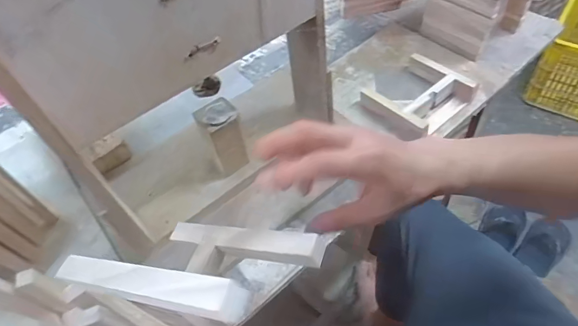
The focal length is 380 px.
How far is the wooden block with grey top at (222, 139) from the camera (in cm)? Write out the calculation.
Endpoints: (209, 102), (243, 166)
Physical size ≈ 11.9 cm
Apparent size = √((243 - 209)² + (166 - 102)²) = 72 px
Distance = focal length × physical size / apparent size = 380 × 11.9 / 72 = 62.8 cm
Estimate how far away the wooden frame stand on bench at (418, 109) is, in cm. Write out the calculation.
Endpoints: (360, 102), (477, 84)
Physical size ≈ 22.9 cm
Apparent size = √((477 - 360)² + (102 - 84)²) = 118 px
Distance = focal length × physical size / apparent size = 380 × 22.9 / 118 = 73.7 cm
